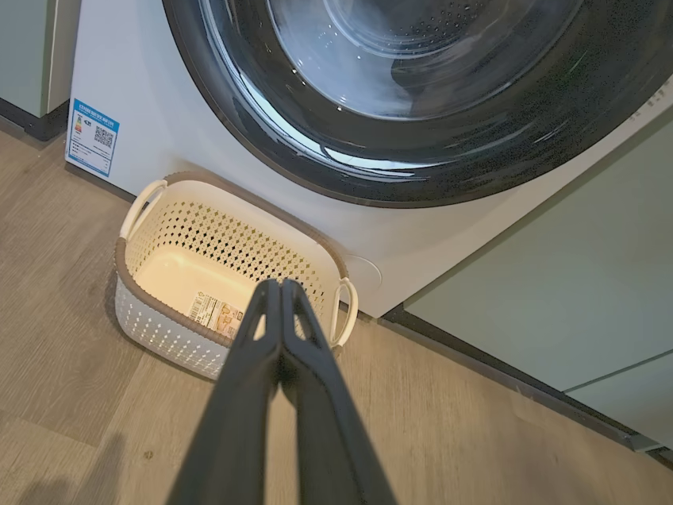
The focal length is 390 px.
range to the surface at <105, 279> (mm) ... 497
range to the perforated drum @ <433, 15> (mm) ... 381
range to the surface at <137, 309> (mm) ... 396
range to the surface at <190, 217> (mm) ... 551
